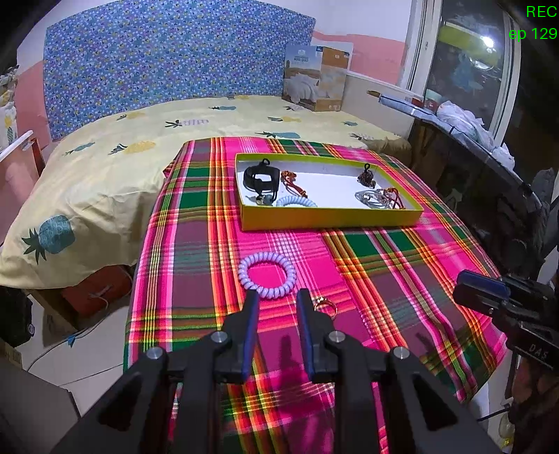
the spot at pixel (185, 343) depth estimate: 138 mm.
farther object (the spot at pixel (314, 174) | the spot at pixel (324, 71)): The spot at pixel (324, 71).
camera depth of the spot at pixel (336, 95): 1299 mm.
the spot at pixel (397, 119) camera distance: 1120 mm.
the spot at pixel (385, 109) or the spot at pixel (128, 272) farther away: The spot at pixel (385, 109).
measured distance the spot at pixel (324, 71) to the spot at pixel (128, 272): 1567 mm.
